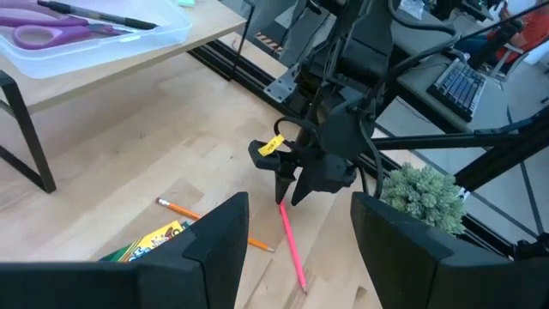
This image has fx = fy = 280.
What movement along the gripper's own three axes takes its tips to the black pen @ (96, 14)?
23.6 centimetres to the left; 10.6 centimetres up; 28.5 centimetres forward
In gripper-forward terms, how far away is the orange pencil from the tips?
25.5 centimetres
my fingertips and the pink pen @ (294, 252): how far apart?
34.6 centimetres
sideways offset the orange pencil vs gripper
16.1 centimetres to the left
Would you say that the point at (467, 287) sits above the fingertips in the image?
no
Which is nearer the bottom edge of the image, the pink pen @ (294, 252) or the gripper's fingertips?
the pink pen @ (294, 252)
